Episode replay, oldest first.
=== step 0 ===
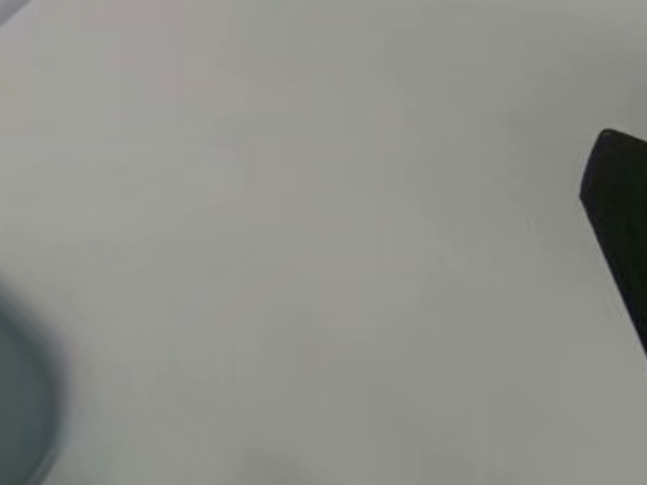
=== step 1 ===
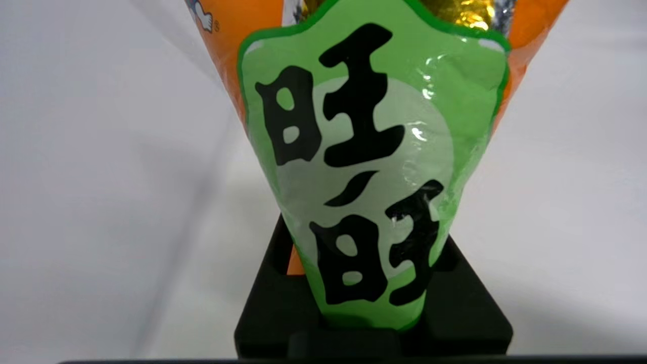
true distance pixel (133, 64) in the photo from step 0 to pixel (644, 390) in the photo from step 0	10.5 inches
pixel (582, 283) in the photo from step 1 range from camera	10.9 inches
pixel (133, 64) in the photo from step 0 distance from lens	19.3 inches
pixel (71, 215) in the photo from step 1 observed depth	12.1 inches
